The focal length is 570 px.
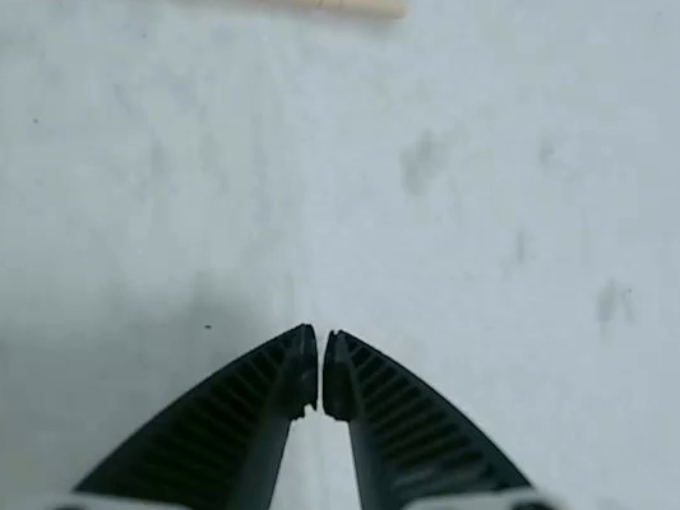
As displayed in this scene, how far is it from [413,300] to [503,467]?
96 mm

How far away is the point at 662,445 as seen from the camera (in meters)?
0.21

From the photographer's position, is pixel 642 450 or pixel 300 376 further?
pixel 642 450

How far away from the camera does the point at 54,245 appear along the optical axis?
0.486 feet

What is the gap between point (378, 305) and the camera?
0.18 m

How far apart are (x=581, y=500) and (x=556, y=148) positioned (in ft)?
0.41

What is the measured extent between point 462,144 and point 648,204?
8.5 cm

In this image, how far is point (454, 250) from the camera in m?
0.19

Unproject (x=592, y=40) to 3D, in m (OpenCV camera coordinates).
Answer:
(0.098, -0.084, 0.223)

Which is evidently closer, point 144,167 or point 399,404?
point 399,404

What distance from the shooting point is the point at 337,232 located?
0.18 metres

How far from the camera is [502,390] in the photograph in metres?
0.19

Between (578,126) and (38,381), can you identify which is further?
(578,126)

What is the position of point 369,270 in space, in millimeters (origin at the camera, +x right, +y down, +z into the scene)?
(9, 5, 179)

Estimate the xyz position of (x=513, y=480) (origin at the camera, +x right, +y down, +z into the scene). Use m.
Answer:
(0.026, 0.034, 0.087)

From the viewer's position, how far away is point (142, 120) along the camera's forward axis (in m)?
0.16

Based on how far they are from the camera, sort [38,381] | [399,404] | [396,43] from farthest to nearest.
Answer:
[396,43] > [38,381] > [399,404]

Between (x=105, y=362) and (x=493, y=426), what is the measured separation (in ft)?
0.40

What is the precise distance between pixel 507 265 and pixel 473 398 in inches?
1.83

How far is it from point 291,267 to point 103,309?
52 mm

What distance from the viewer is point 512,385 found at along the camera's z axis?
194 millimetres

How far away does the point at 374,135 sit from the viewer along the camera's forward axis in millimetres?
185

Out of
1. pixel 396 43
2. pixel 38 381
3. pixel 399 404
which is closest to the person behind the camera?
pixel 399 404
